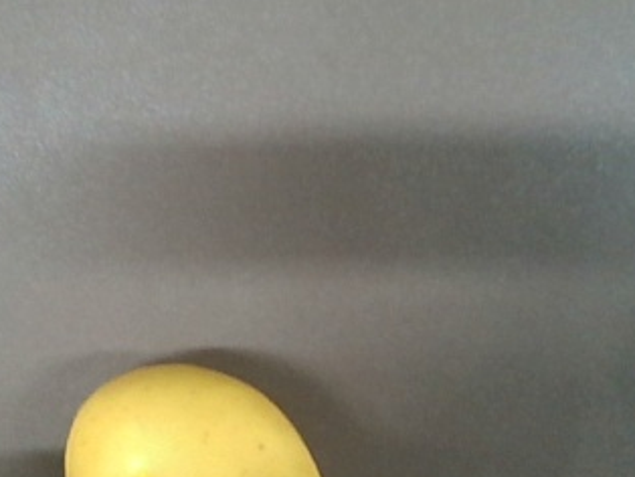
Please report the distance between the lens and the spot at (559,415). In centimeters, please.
18.1cm.
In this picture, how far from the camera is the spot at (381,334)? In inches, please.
6.9in.
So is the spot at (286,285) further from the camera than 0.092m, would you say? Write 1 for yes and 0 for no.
1
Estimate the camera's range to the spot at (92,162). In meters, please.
0.167m.
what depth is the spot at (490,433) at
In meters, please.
0.180m.
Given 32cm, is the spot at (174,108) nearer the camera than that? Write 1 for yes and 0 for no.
1
